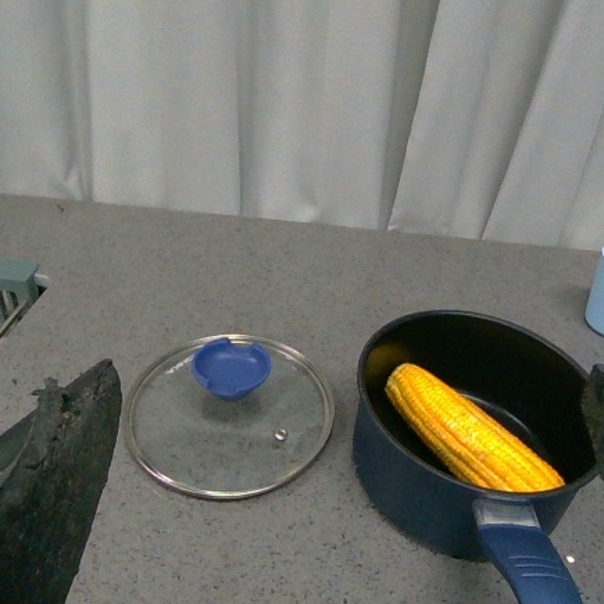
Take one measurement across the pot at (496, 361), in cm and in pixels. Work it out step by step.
Actual span ≈ 17.8 cm
Opposite edges: (467, 559), (484, 315)
Apparent span = √((484 - 467)² + (559 - 315)²) = 245 px
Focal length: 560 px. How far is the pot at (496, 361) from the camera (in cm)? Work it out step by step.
Depth = focal length · actual span / apparent span = 560 · 17.8 / 245 = 40.7 cm
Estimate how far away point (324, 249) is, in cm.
68.7
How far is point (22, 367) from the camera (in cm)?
48.8
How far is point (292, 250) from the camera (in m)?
0.679
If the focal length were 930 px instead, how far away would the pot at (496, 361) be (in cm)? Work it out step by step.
Depth = focal length · actual span / apparent span = 930 · 17.8 / 245 = 67.6 cm
